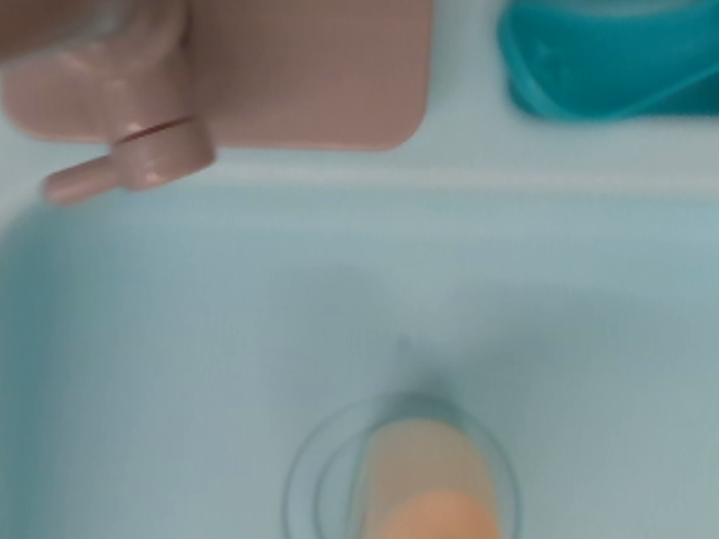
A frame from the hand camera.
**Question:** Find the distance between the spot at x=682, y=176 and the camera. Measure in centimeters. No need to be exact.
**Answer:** Close to 30 centimetres.

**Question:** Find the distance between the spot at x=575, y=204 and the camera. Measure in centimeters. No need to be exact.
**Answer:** Close to 36 centimetres.

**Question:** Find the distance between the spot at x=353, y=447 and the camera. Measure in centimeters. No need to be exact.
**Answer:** Close to 36 centimetres.

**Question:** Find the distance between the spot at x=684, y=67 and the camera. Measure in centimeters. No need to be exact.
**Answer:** Close to 31 centimetres.

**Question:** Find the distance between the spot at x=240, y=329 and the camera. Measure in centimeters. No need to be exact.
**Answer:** Close to 36 centimetres.

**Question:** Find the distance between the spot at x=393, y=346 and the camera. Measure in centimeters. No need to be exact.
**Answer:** Close to 36 centimetres.

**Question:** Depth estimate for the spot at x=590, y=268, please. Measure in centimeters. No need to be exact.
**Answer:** 36 centimetres or so.

